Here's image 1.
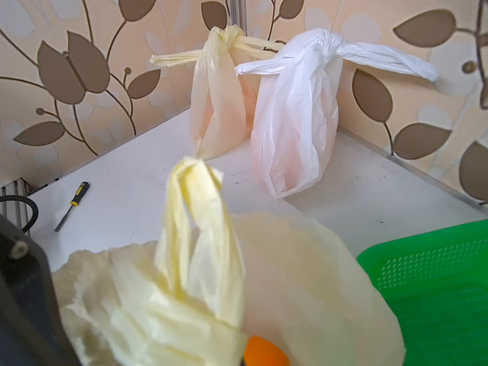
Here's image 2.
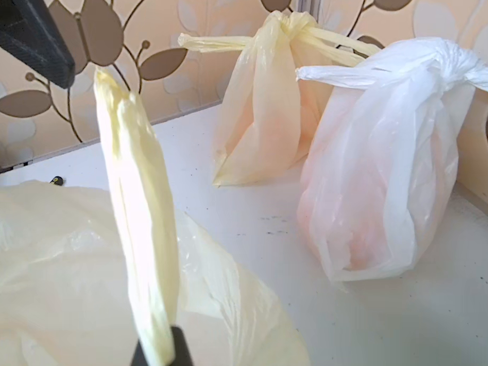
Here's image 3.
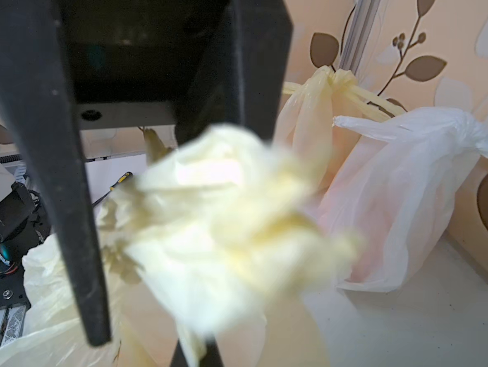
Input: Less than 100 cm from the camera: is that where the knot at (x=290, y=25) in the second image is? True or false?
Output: true
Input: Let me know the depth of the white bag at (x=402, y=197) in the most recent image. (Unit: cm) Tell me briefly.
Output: Close to 40.8 cm.
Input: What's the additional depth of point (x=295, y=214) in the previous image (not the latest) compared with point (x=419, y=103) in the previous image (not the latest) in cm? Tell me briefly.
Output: 15.5 cm behind.
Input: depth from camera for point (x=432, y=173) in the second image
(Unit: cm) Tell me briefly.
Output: About 42.2 cm from the camera.
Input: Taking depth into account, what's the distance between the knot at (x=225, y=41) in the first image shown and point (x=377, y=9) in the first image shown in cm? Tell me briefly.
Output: Around 27.2 cm, point to point.
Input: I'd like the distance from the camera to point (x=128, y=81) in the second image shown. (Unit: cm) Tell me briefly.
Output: 70.4 cm, roughly.
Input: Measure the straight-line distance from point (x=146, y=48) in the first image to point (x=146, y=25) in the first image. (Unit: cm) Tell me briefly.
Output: About 5.1 cm, straight-line.
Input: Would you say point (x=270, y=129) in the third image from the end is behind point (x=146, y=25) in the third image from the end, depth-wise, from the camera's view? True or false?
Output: false
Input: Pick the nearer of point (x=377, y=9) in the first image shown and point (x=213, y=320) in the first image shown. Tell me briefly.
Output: The closer one is point (x=213, y=320) in the first image shown.
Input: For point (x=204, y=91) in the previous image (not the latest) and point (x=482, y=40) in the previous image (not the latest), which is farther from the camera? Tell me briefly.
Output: Point (x=204, y=91) in the previous image (not the latest) is the more distant one.
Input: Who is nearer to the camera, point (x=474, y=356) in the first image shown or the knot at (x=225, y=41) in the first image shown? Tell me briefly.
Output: That's point (x=474, y=356) in the first image shown.
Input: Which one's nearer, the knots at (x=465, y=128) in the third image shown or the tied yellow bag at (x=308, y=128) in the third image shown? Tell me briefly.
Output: The knots, it seems.
